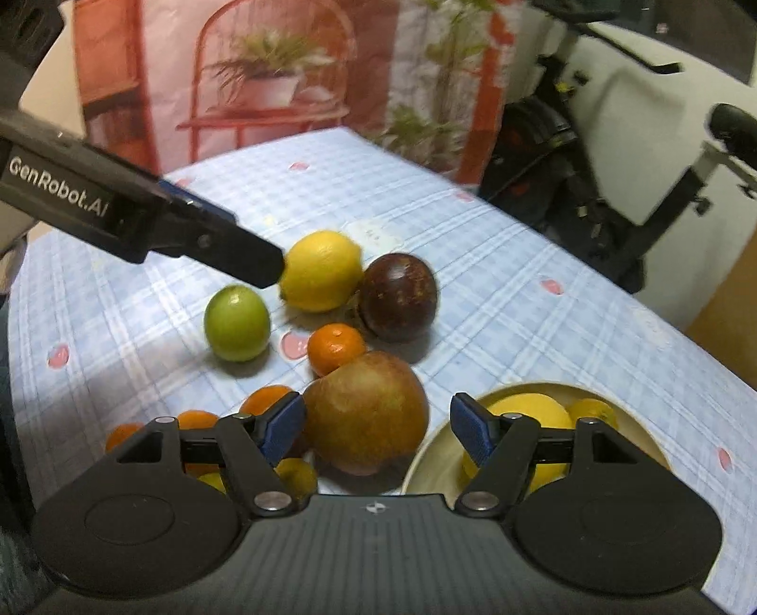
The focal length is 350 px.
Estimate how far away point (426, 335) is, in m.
0.261
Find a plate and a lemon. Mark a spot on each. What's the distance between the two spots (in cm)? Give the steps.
Plate: pixel (435, 470), depth ≈ 17.7 cm
Lemon: pixel (321, 276), depth ≈ 23.5 cm
Difference in the image plane ≈ 12.9 cm
Depth difference = 23.5 − 17.7 = 5.8 cm
Total distance = √(difference in the image plane² + depth difference²) = √(12.9² + 5.8²) = 14.1 cm
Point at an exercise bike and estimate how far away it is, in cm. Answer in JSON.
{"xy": [540, 178], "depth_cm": 97.6}
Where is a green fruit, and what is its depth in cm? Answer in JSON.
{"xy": [237, 321], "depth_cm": 20.2}
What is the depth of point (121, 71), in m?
0.518
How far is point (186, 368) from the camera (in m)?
0.213
